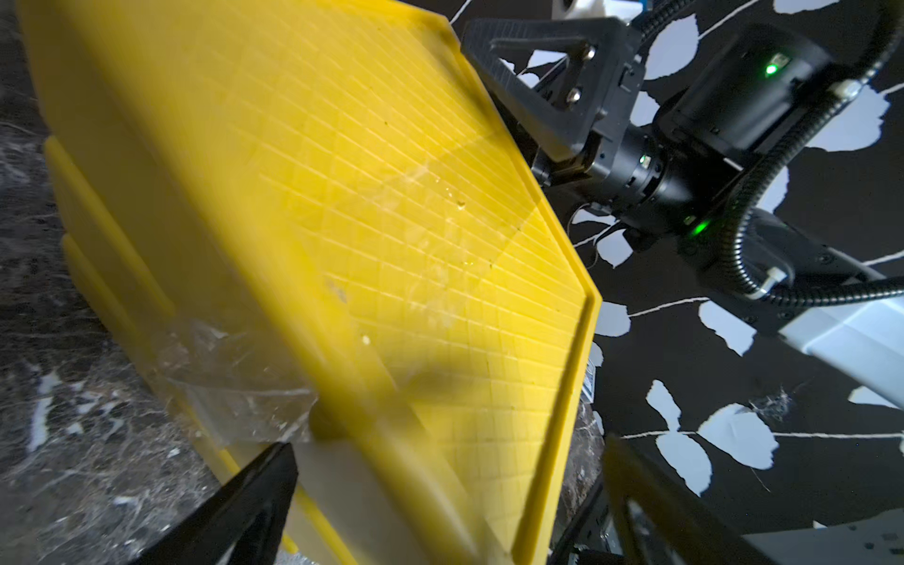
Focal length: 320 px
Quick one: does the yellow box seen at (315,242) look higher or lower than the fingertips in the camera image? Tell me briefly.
The yellow box seen at (315,242) is higher in the camera image.
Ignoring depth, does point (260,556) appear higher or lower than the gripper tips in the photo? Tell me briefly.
In the photo, point (260,556) appears lower than the gripper tips.
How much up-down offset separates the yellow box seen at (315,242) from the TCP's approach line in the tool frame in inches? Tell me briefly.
Shift 2.2 inches up to line up.
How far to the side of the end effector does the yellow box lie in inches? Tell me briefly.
Estimate: 1.4 inches left.
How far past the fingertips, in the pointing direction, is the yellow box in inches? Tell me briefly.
Around 0.9 inches to go.
